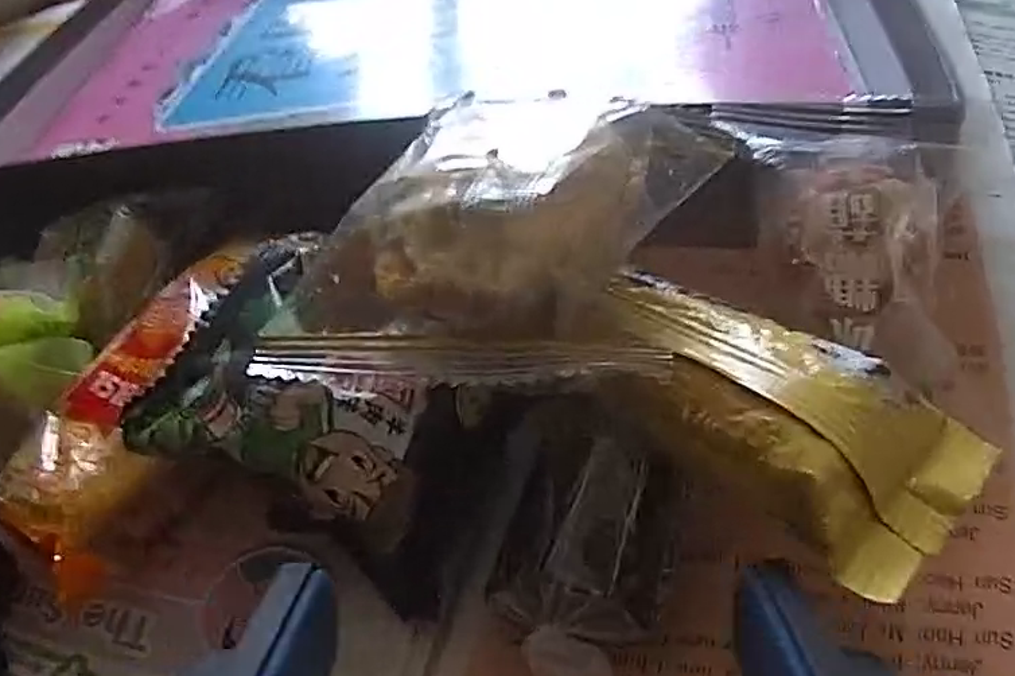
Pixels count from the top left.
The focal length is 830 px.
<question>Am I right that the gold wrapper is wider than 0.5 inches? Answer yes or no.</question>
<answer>Yes.</answer>
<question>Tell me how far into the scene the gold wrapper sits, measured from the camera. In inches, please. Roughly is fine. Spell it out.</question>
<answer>Five inches.</answer>
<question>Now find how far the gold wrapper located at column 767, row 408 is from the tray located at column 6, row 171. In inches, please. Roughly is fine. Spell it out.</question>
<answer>Eight inches.</answer>
